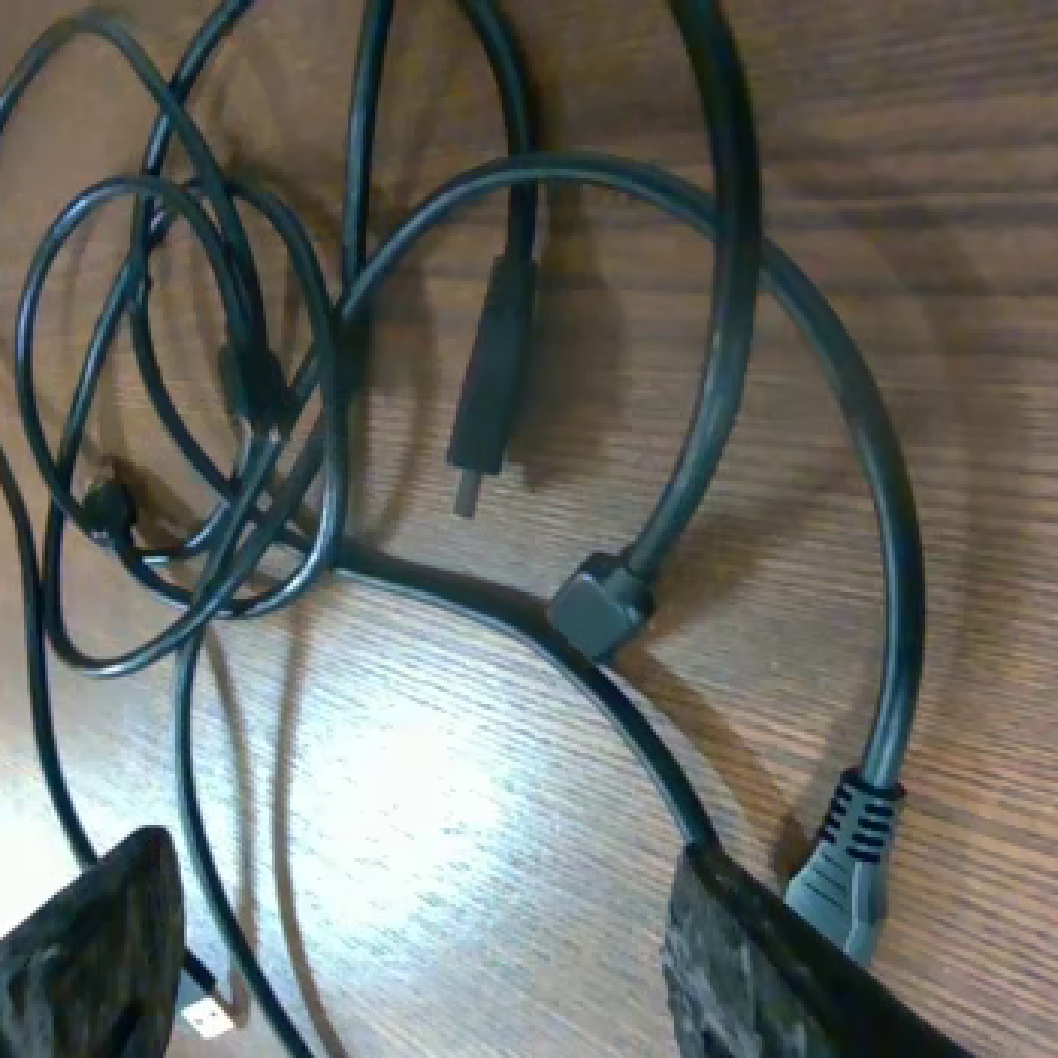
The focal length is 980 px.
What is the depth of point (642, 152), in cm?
18.2
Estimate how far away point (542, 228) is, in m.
0.199
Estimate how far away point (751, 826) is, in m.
0.173
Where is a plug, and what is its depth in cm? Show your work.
Location: (503, 346)
Edges: (463, 515), (525, 254)
Size in pixels = √((525 − 463)² + (515 − 254)²) = 268 px
Real size ≈ 5.7 cm
Depth = focal length × real size ÷ size in pixels = 980 × 5.7 ÷ 268 = 20.8 cm
